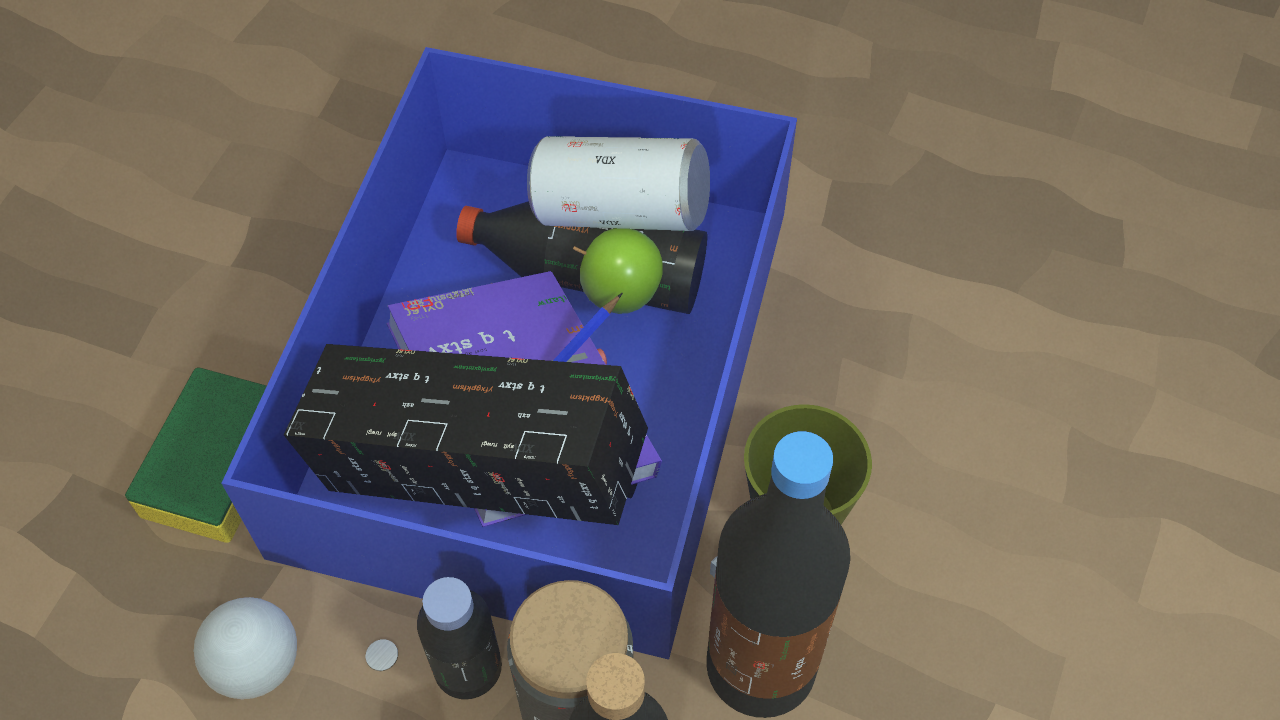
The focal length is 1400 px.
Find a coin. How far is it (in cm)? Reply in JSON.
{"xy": [381, 655], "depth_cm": 96.5}
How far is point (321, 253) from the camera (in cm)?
115.0
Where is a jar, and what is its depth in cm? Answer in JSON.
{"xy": [562, 645], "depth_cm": 83.3}
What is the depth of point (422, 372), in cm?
90.4
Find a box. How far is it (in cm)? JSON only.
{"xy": [471, 431], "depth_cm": 86.5}
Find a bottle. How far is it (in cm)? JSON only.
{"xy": [459, 639], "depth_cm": 87.4}
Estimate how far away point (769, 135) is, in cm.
108.6
